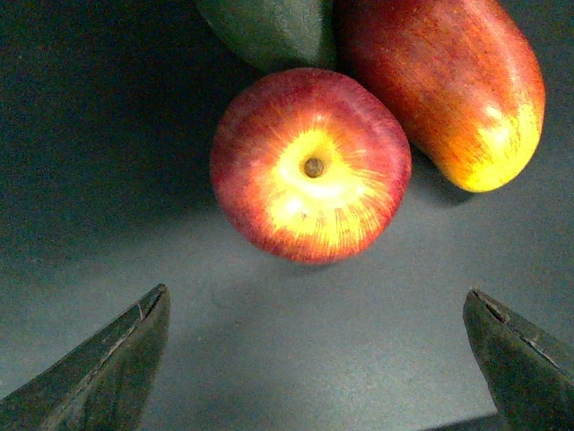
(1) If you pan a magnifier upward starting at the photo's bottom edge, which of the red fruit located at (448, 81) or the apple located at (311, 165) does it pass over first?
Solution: the apple
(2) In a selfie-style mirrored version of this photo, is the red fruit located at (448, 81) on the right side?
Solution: no
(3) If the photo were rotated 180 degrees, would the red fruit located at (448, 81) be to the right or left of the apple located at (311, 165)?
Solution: left
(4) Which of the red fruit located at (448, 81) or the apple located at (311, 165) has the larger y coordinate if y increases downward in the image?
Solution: the apple
